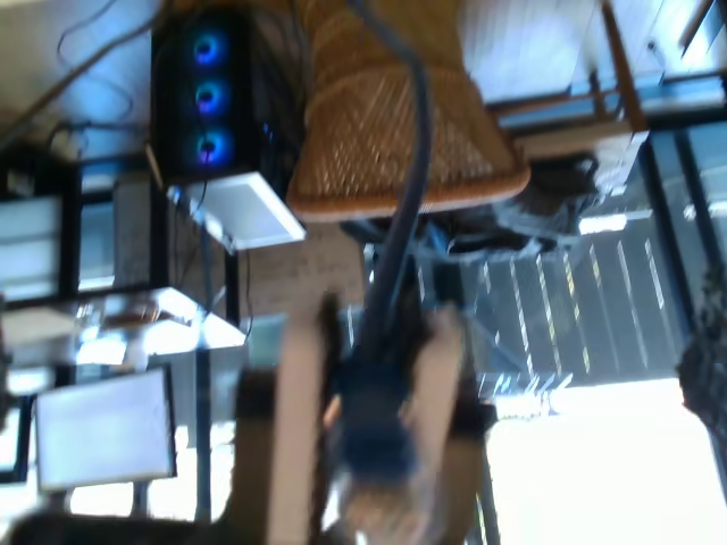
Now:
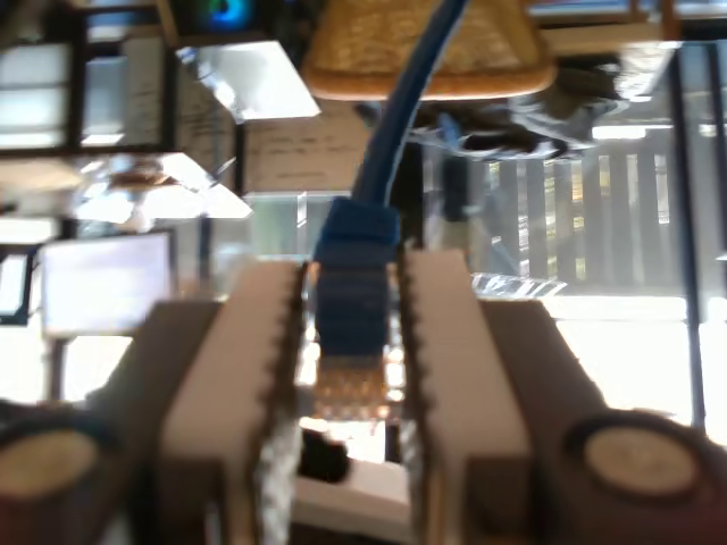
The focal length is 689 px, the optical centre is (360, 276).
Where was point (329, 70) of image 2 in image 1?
[313, 195]
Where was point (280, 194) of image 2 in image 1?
[275, 317]
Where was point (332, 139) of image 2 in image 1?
[322, 258]
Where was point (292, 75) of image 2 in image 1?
[277, 203]
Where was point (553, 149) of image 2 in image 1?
[539, 246]
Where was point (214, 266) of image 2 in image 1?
[214, 395]
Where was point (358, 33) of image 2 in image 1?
[338, 158]
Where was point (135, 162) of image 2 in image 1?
[128, 302]
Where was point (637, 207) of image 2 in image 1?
[632, 293]
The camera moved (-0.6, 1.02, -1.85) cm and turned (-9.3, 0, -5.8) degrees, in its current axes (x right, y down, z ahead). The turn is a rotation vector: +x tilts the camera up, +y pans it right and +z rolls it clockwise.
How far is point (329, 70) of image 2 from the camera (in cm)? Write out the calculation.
Same point in image 1: (313, 195)
Lens distortion: small
Corrected for the turn = (313, 195) rotated by (9.3, 0, 5.8) degrees = (326, 74)
Parallax in y = 74 - 70 = 4 px, too small to triangulate
Estimated depth ≈ 139.5 cm
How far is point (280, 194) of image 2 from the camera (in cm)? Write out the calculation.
Same point in image 1: (275, 317)
Lens distortion: small
Corrected for the turn = (275, 317) rotated by (9.3, 0, 5.8) degrees = (277, 196)
Parallax in x = 277 - 280 = -3 px, too small to triangulate
Estimated depth ≈ 252.9 cm
